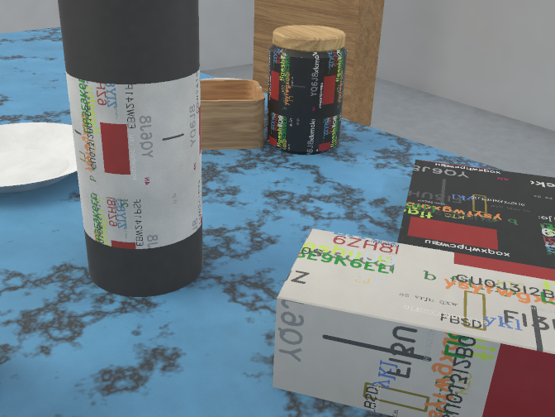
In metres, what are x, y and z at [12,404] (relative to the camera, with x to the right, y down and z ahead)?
(-0.149, 0.110, 0.336)

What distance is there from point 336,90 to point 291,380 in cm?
39.8

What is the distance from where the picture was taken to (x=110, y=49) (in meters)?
0.356

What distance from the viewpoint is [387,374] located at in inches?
13.01

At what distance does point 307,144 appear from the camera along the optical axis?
68.5 centimetres

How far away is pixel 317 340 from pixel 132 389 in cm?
11.3

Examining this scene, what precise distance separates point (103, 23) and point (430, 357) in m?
0.260

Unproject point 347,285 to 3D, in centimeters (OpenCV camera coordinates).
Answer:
(3.9, 4.3, 34.2)

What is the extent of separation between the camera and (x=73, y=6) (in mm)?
352

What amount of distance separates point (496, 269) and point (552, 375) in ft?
0.252

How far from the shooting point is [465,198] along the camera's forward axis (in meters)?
0.560

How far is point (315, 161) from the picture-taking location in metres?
0.680

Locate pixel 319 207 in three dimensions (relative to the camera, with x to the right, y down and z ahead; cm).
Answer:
(3.9, -0.1, 57.7)

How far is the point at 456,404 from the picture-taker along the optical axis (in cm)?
32.6

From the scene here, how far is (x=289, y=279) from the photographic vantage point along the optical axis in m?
0.345

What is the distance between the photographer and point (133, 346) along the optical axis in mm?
385
